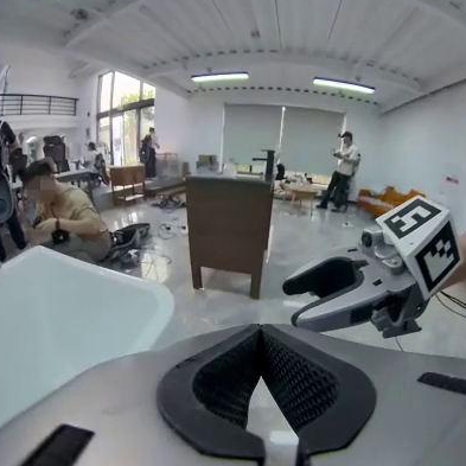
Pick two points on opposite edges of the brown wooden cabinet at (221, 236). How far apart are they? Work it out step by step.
Actual size ~ 48.9 cm
Edges: (189, 235), (270, 238)
Size in pixels = sqrt((270 - 189)**2 + (238 - 235)**2) = 81 px
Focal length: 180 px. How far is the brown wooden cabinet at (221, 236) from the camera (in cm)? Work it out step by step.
Distance = focal length * actual size / size in pixels = 180 * 48.9 / 81 = 108.7 cm
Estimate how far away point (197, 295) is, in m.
1.215
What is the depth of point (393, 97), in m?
3.095
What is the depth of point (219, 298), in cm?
122.7
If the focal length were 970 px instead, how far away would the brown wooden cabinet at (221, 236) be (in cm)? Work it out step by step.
Distance = focal length * actual size / size in pixels = 970 * 48.9 / 81 = 585.6 cm
